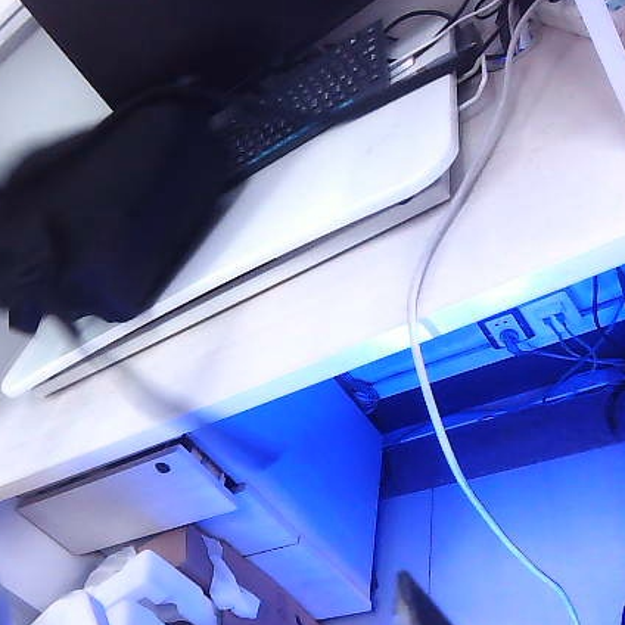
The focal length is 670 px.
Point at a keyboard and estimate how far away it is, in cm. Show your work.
Pixel: (294, 105)
Edge pixels: (227, 144), (386, 49)
Apparent size = √((386 - 227)² + (144 - 49)²) = 185 px
Real size ≈ 25.6 cm
Distance from the camera = focal length × real size / apparent size = 670 × 25.6 / 185 = 92.7 cm
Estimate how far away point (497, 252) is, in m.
0.567
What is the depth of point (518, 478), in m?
1.304
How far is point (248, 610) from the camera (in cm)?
111.4
